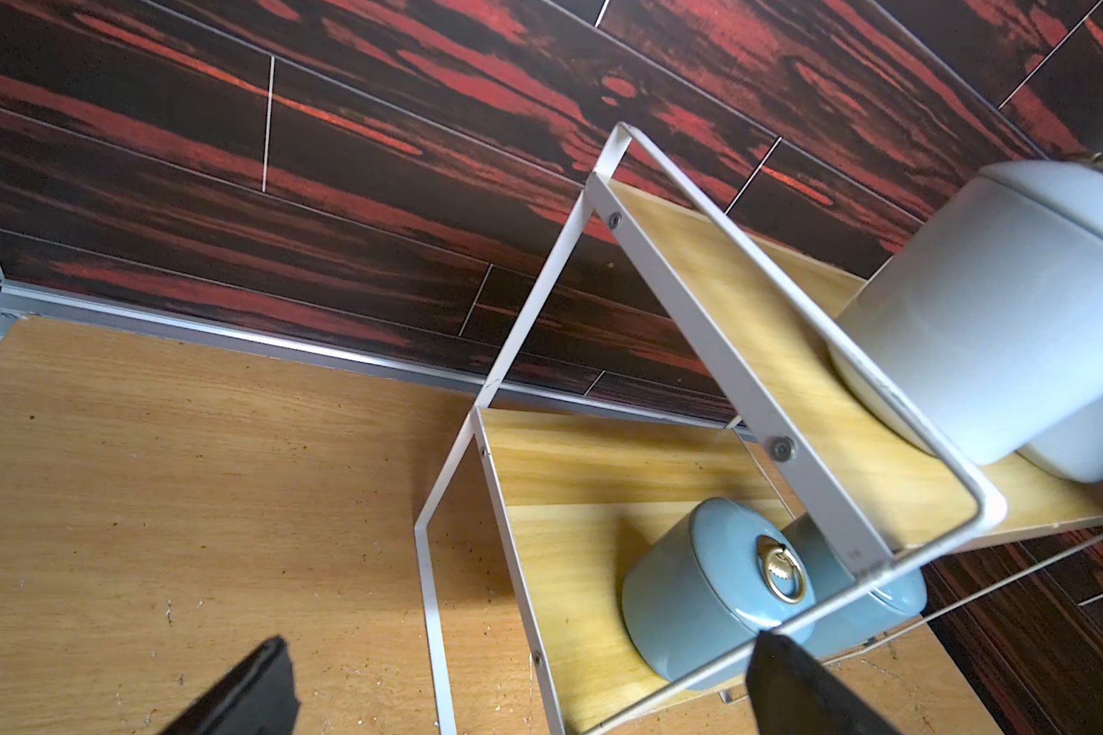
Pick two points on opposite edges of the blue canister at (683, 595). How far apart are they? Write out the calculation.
True size ≈ 9.6 cm
Edges: (627, 628), (785, 537)
Size in pixels = √((785 − 627)² + (628 − 537)²) = 182 px
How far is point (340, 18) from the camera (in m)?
0.34
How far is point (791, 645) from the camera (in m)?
0.08
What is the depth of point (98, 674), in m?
0.29
